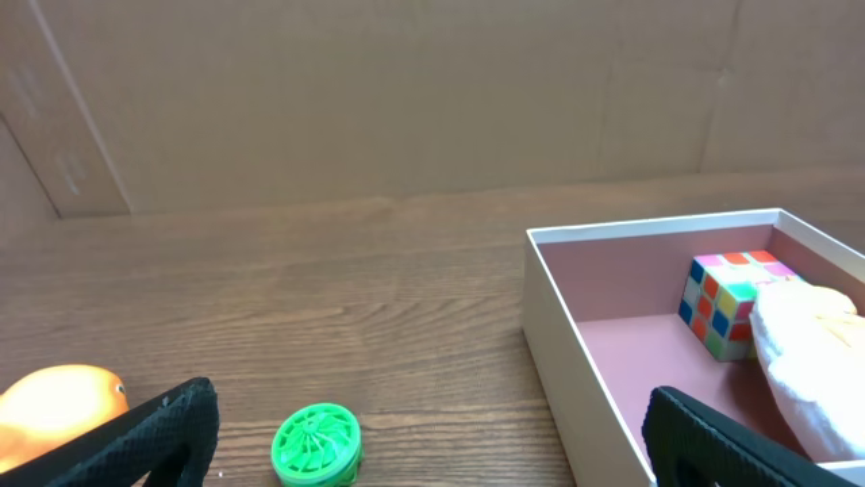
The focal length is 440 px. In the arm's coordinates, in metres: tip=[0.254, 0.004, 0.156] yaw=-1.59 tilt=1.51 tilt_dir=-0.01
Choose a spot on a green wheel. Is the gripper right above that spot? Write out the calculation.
Green wheel: at (316, 451)
Going straight down, the gripper lands: below the image
Error right in the image ≈ -0.074 m
Error up in the image ≈ 0.091 m
Image right, in the arm's axes = (cos(yaw), sin(yaw)) = (cos(-1.59), sin(-1.59)) = (-0.019, -1.000)
Image up, in the arm's axes = (-sin(yaw), cos(yaw)) = (1.000, -0.019)
Move = error right × image right + error up × image up = -0.074 × (-0.019, -1.000) + 0.091 × (1.000, -0.019) = (0.092, 0.072) m
Target = tip + move = (0.254, 0.004) + (0.092, 0.072) = (0.346, 0.076) m
Distance to move = √(0.092² + 0.072²) = 0.117 m
Lined up (within 0.02 m)? 0.117 ≥ 0.02, so no
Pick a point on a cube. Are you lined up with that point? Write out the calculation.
Cube: at (727, 276)
Going straight down, the gripper lands: below the image
Error right in the image ≈ 0.203 m
Error up in the image ≈ 0.192 m
Image right, in the arm's axes = (cos(yaw), sin(yaw)) = (cos(-1.59), sin(-1.59)) = (-0.019, -1.000)
Image up, in the arm's axes = (-sin(yaw), cos(yaw)) = (1.000, -0.019)
Move = error right × image right + error up × image up = 0.203 × (-0.019, -1.000) + 0.192 × (1.000, -0.019) = (0.188, -0.207) m
Target = tip + move = (0.254, 0.004) + (0.188, -0.207) = (0.442, -0.203) m
Distance to move = √(0.188² + (-0.207)²) = 0.280 m
Lined up (within 0.02 m)? 0.280 ≥ 0.02, so no
